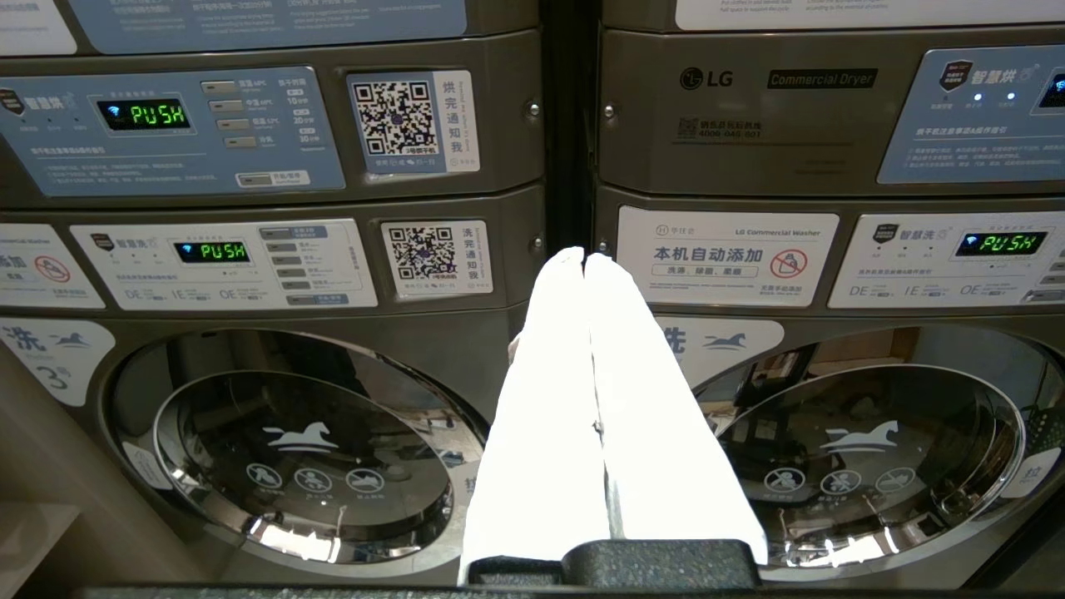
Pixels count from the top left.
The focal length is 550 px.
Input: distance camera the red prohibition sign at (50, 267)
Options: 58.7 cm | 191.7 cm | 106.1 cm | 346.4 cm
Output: 58.7 cm
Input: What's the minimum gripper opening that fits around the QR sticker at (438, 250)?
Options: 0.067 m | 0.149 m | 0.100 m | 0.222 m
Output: 0.100 m
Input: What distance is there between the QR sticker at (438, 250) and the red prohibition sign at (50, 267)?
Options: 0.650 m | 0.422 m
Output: 0.422 m
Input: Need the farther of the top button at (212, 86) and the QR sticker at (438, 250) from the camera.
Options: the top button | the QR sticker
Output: the QR sticker
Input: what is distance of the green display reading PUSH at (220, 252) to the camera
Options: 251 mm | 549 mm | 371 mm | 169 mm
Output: 549 mm
